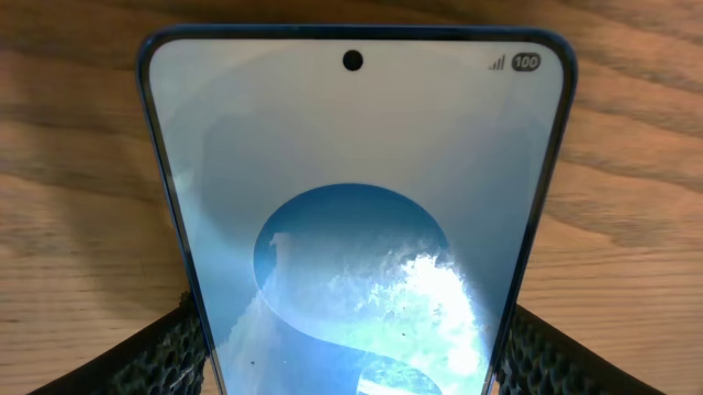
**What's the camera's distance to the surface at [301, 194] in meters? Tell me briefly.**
0.073 m from the camera.

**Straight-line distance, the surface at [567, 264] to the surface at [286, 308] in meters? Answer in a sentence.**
I'd say 0.089 m.

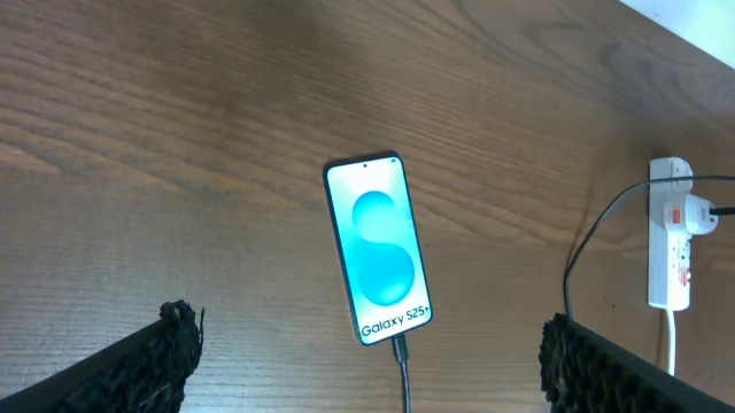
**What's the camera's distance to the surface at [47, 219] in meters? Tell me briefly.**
0.237 m from the camera.

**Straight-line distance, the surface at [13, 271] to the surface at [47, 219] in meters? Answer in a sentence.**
I'd say 0.036 m.

